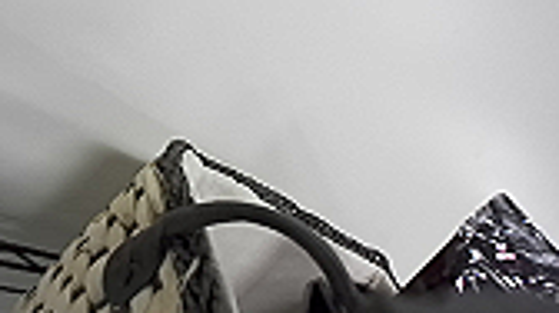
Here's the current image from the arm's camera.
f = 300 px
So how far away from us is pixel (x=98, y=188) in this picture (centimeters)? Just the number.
30.5
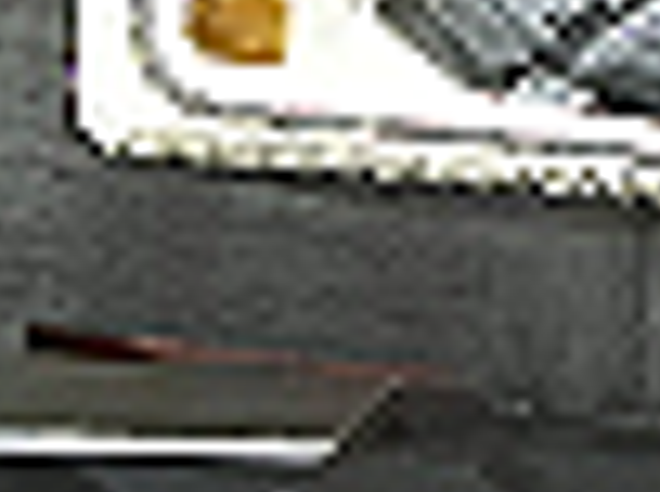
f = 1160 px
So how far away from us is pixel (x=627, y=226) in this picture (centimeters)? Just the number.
71.0
